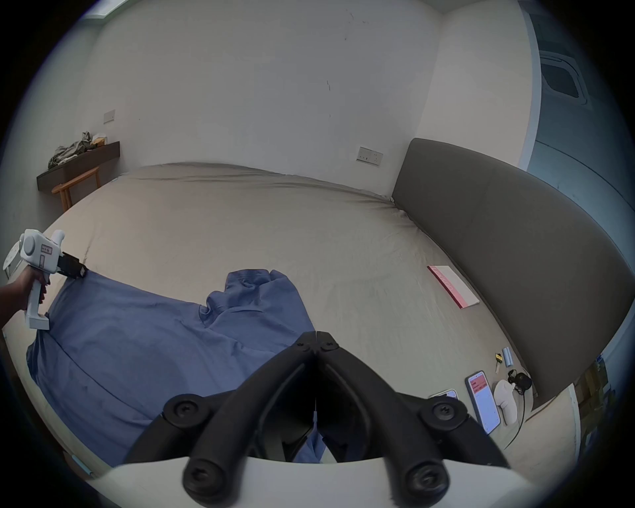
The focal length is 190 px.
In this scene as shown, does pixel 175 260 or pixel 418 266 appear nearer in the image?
pixel 175 260

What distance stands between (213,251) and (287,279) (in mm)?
213

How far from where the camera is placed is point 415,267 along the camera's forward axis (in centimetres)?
60.0

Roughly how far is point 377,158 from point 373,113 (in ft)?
1.05

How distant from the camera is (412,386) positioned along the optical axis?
265 millimetres

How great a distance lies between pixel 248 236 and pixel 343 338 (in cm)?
37.7

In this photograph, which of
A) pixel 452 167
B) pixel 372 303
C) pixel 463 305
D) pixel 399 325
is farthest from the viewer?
pixel 452 167

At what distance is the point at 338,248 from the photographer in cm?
57.9

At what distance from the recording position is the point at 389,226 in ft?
2.75

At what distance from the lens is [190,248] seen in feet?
1.37

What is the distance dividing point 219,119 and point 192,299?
1172 mm

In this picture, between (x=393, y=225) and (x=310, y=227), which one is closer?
(x=310, y=227)

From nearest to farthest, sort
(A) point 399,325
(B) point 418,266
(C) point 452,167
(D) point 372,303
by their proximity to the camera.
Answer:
(A) point 399,325
(D) point 372,303
(B) point 418,266
(C) point 452,167

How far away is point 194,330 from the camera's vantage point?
10.23 inches

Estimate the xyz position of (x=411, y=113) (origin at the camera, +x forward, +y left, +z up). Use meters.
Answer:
(0.959, -0.655, 0.980)

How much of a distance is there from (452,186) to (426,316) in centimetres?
68.5

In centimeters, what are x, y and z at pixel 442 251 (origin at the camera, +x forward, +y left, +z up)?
(78.2, -60.6, 1.4)

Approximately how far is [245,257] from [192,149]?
1.12 meters

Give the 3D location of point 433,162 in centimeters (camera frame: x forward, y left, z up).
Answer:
(84.9, -65.3, 51.6)

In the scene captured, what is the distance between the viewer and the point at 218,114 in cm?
86.5

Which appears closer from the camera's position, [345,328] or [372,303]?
[345,328]

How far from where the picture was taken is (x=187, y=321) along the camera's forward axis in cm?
26.9

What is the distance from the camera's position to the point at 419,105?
91.7 centimetres
